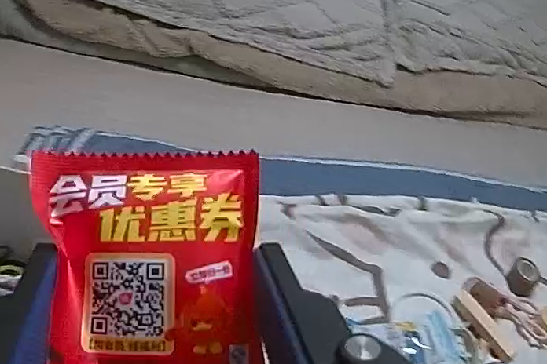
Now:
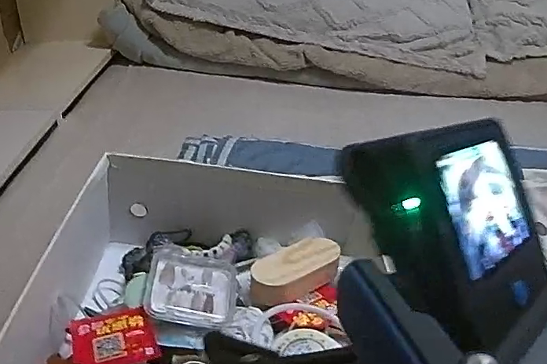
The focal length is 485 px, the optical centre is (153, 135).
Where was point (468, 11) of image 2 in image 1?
[380, 12]
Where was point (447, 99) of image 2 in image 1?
[345, 105]
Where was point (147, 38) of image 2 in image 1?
[15, 8]
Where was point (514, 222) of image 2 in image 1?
moved
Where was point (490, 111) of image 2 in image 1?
[393, 123]
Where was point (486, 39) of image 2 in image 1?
[397, 45]
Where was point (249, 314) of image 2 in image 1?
out of view
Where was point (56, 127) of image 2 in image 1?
out of view
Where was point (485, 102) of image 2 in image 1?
[388, 112]
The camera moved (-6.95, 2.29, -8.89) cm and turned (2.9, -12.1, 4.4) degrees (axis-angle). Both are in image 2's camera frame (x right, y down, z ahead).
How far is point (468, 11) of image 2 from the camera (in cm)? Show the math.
Match in image 1: (380, 12)
Lens distortion: too large to triangulate
Depth by eye ≈ 82.7 cm
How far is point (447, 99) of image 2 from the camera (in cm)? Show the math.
Match in image 1: (345, 105)
Lens distortion: too large to triangulate
Depth by eye ≈ 80.3 cm
